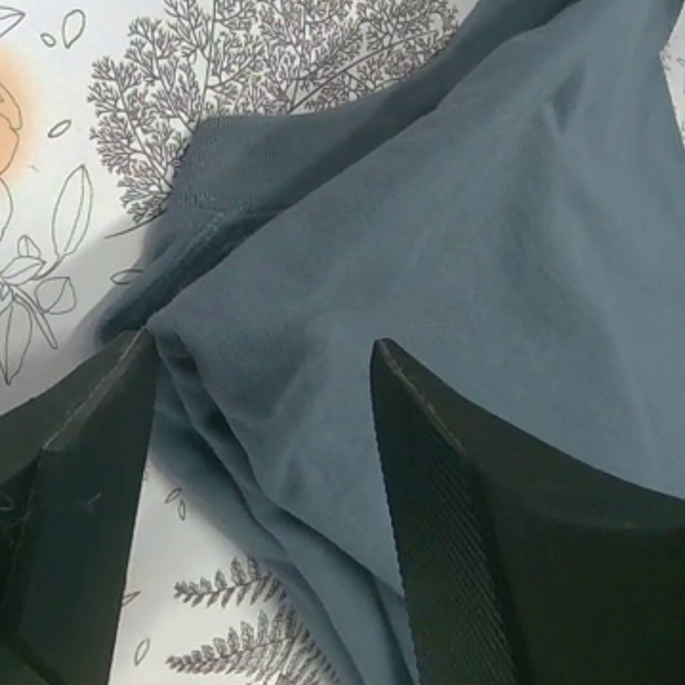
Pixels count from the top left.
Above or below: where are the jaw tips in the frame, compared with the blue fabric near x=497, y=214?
below
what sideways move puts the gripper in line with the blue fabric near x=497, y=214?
6.9 cm to the right
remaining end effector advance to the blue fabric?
6.8 cm
